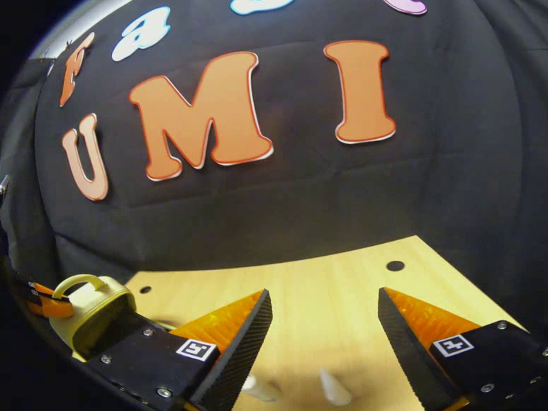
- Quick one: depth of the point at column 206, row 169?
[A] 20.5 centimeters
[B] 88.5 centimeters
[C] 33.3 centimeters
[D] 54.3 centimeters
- D
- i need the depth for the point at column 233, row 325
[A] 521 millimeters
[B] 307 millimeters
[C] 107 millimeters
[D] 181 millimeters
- C
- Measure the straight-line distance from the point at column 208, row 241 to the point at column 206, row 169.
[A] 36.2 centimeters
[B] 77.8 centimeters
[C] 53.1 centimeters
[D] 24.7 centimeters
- D
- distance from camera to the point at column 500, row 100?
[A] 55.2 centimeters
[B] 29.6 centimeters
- B
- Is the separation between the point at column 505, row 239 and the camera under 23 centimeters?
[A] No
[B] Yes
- A
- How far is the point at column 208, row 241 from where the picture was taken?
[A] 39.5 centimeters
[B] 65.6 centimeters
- B
